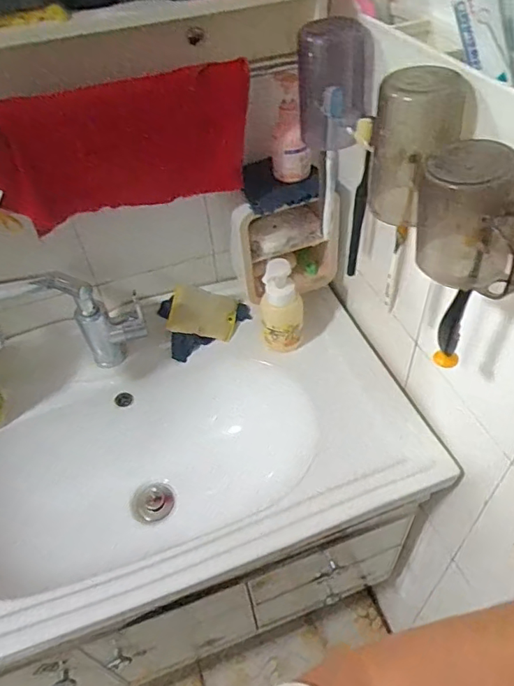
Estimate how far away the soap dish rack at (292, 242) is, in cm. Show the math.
Opposite edges: (248, 204), (248, 300)
Real size ≈ 15.4 cm
Apparent size = 300 - 204 = 96 px
Focal length ≈ 500 px
Depth = focal length * real size / apparent size = 500 * 15.4 / 96 = 80.2 cm
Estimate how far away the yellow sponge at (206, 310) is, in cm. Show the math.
Opposite edges: (169, 311), (236, 323)
Real size ≈ 11.6 cm
Apparent size = sqrt((236 - 169)^2 + (323 - 311)^2) = 68 px
Depth = focal length * real size / apparent size = 500 * 11.6 / 68 = 85.3 cm
